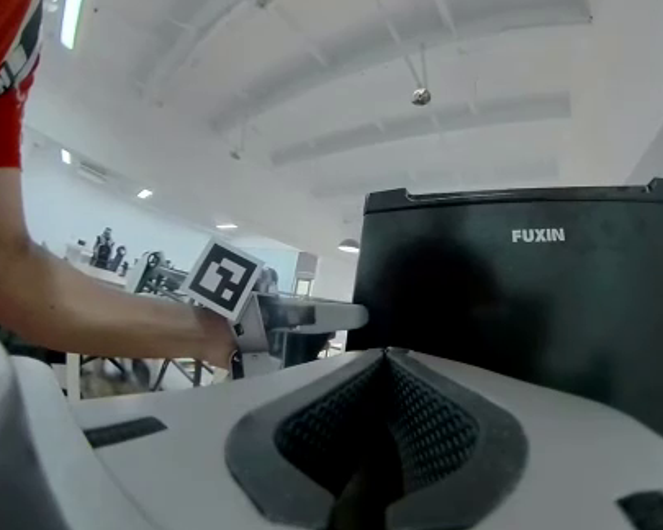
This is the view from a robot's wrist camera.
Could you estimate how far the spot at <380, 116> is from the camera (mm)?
3321mm
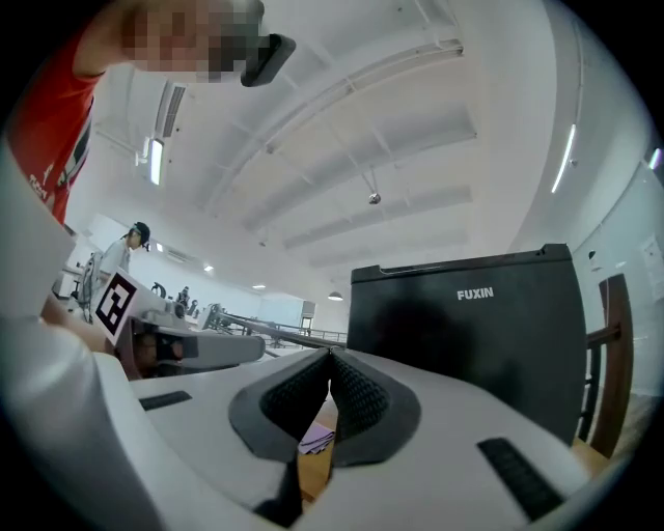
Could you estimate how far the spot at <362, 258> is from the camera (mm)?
5437mm
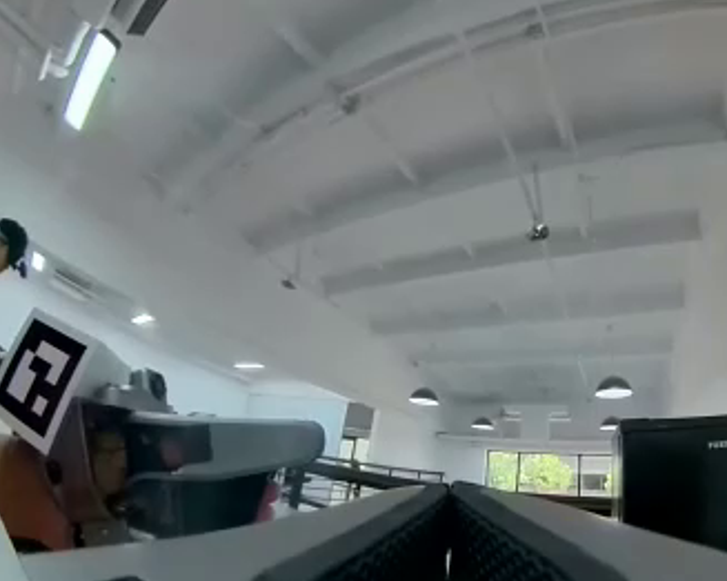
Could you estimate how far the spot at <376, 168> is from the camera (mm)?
3465mm
